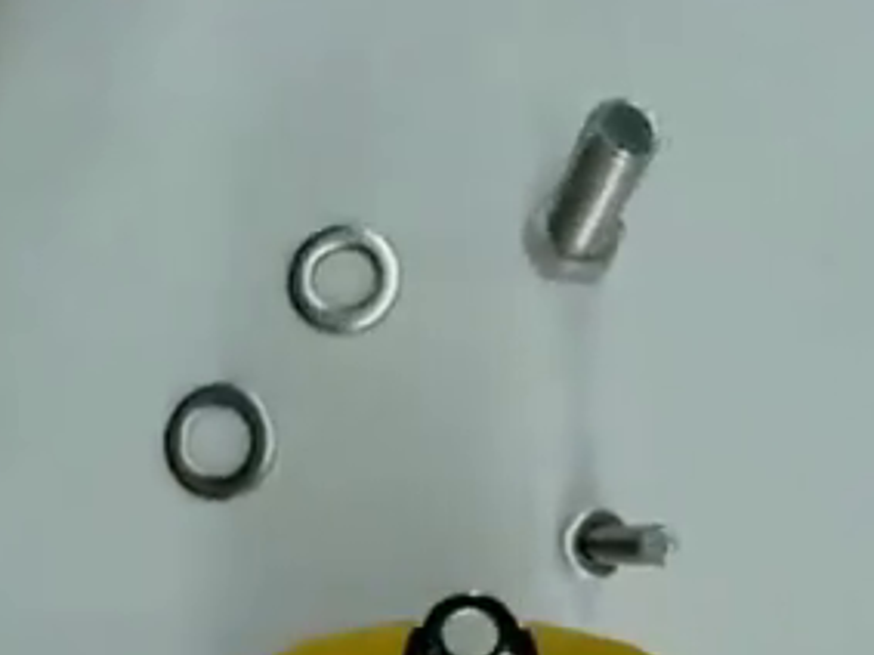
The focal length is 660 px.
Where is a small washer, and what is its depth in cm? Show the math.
Pixel: (341, 239)
Opposite edges: (291, 279), (396, 279)
Span in pixels = 396 − 291 = 105 px
Physical span ≈ 3.3 cm
Distance from the camera = focal length × physical span / span in pixels = 660 × 3.3 / 105 = 20.7 cm
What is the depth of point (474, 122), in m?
0.221
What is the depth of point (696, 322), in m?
0.202
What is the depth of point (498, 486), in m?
0.186
